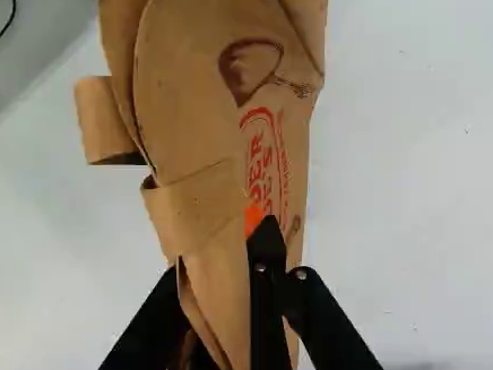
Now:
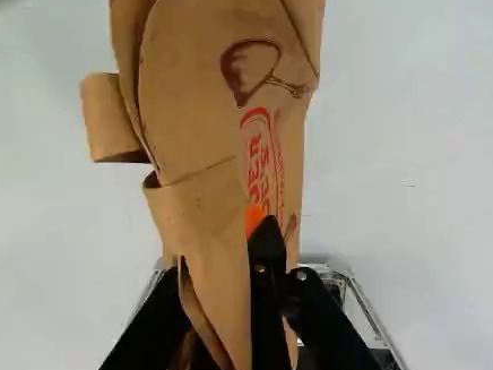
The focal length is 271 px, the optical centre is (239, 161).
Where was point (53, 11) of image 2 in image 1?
[27, 134]
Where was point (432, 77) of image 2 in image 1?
out of view
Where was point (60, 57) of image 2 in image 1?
[42, 181]
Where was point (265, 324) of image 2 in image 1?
on the gripper
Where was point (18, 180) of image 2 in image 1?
[20, 330]
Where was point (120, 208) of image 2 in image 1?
hidden
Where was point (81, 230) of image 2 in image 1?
out of view
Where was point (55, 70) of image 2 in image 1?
[40, 197]
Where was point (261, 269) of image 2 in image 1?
on the gripper
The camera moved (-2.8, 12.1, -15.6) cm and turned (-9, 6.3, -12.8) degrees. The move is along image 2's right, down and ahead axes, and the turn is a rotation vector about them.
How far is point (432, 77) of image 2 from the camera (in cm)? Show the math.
Match in image 1: out of view, so can't triangulate
Estimated depth ~ 70.6 cm
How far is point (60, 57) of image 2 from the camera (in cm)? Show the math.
Match in image 1: (42, 181)
Lens distortion: small
Corrected for the turn = (42, 181) rotated by (9, -6.3, 12.8) degrees = (-5, 86)
Shift in x = -5 - 60 = -65 px
Pixels from centre = -5 - 239 = -244 px
Depth = (focal length * move right - pixels from centre * move ahead) / shift = (271 * (-2.8) - (-244) * (-15.6)) / (-65) = (-758.8 - 3806.4) / (-65) = -4565.2 / (-65) = 70.2 cm
